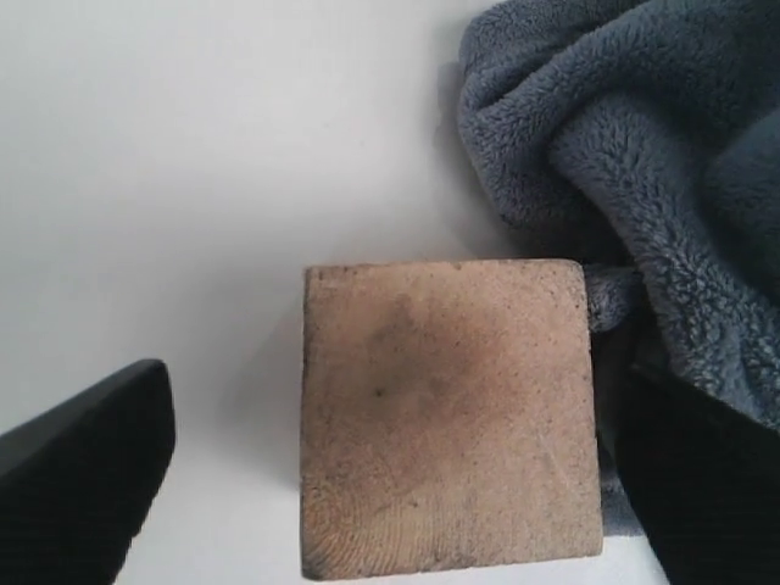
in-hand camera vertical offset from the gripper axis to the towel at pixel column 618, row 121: up by 4.9 cm
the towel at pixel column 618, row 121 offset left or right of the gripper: right by 7.7 cm
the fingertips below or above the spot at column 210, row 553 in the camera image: above
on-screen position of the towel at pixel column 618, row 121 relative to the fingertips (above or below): above
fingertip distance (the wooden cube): 3.9 cm
